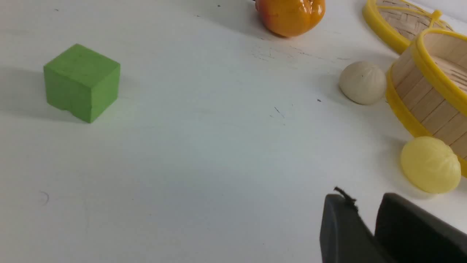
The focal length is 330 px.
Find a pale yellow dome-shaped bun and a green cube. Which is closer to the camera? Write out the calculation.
Pale yellow dome-shaped bun: at (430, 164), depth ≈ 29.2 cm
Green cube: at (81, 73), depth ≈ 21.9 cm
Compare the depths: 21.9 < 29.2
Answer: green cube
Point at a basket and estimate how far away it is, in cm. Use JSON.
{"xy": [427, 74], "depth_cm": 35.5}
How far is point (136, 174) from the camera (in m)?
0.223
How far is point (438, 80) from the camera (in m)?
0.344
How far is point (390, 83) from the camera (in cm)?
41.1
